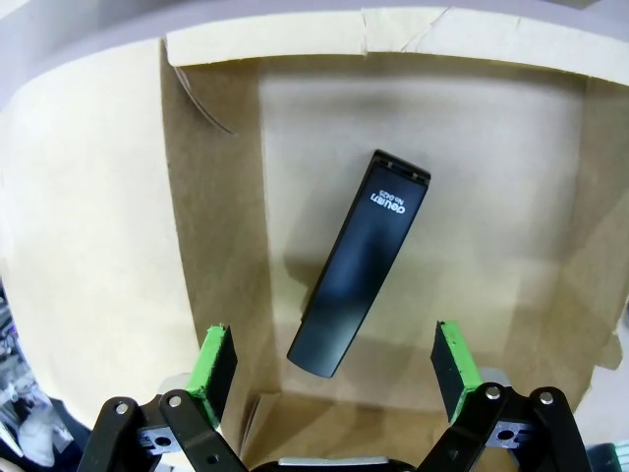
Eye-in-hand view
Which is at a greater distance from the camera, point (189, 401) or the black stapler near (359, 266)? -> Probably the black stapler near (359, 266).
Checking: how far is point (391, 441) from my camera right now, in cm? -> Somewhere near 21.9 centimeters.
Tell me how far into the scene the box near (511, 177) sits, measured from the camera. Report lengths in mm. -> Roughly 171 millimeters from the viewpoint.
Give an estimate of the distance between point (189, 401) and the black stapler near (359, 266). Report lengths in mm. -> It's about 98 millimeters.
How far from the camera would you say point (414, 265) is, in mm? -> Its depth is about 204 millimeters.
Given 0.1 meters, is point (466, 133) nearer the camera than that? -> No.
